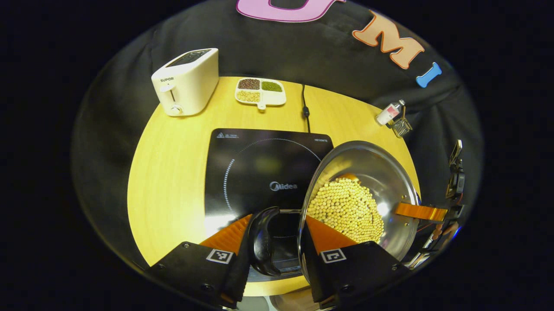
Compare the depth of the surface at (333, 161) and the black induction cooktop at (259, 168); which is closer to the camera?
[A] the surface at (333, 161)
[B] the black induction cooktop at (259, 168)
[A] the surface at (333, 161)
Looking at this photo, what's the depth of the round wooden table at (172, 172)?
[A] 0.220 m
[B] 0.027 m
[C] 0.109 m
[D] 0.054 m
[A] 0.220 m
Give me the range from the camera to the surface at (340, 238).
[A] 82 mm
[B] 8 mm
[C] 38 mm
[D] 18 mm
[A] 82 mm
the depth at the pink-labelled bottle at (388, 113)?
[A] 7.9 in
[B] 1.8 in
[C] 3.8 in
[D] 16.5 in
[D] 16.5 in
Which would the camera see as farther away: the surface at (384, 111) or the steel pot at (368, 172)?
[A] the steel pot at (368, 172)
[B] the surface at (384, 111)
[B] the surface at (384, 111)
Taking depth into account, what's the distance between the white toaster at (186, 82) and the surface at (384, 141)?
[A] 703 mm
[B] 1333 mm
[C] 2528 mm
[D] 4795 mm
[A] 703 mm
